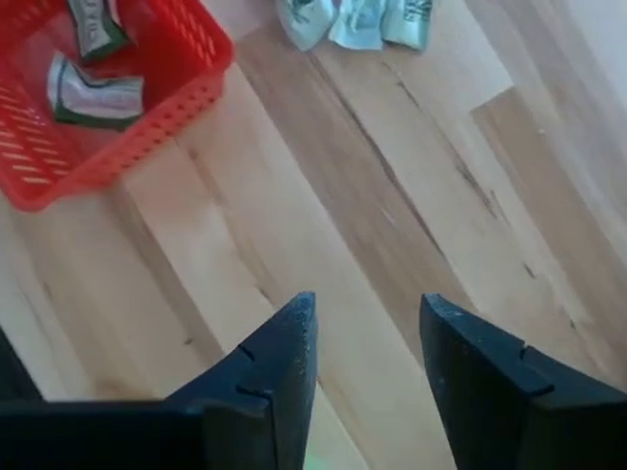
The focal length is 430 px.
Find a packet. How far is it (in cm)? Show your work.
Location: (101, 34)
Edges: (77, 31), (120, 21)
Size in the image = sqrt((120 - 77)^2 + (31 - 21)^2) = 44 px
Actual size ≈ 2.2 cm
Depth = focal length * actual size / size in the image = 430 * 2.2 / 44 = 21.5 cm
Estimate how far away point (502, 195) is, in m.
0.242
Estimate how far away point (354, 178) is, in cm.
23.8
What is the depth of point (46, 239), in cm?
22.7
